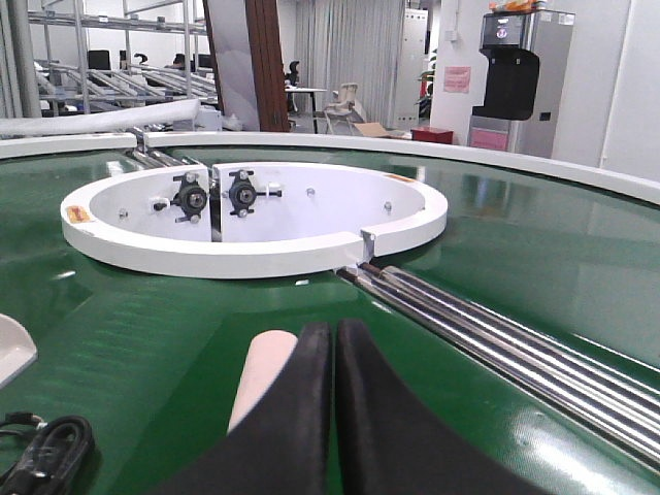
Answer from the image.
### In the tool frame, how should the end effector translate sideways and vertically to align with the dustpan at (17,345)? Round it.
left by 28 cm, down by 19 cm

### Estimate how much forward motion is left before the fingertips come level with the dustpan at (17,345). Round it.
29 cm

